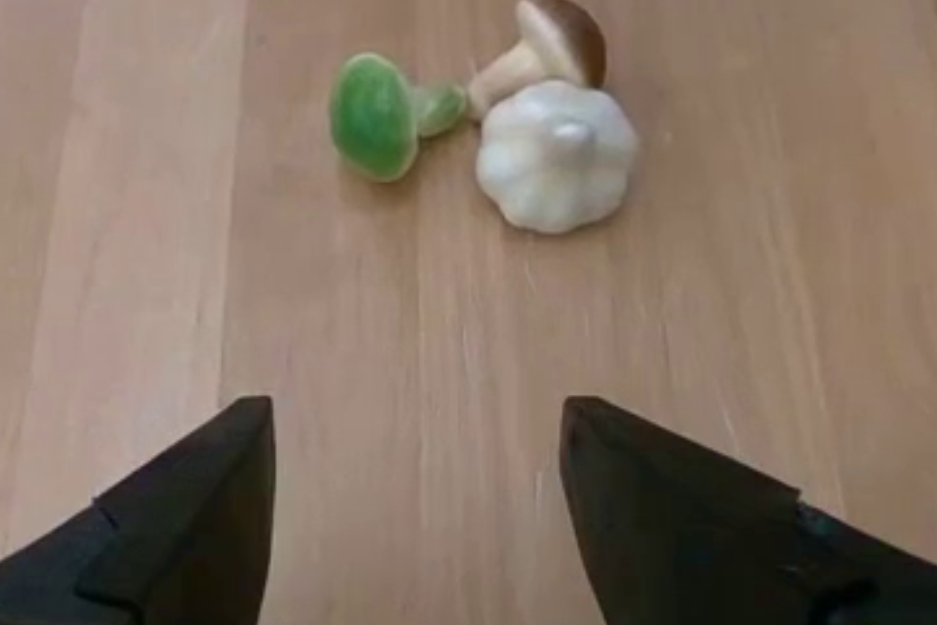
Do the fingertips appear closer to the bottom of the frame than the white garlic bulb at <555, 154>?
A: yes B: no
A
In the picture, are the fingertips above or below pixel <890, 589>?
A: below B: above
B
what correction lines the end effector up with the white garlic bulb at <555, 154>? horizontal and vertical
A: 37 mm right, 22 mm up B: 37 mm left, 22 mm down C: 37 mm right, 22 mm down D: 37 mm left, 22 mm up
A
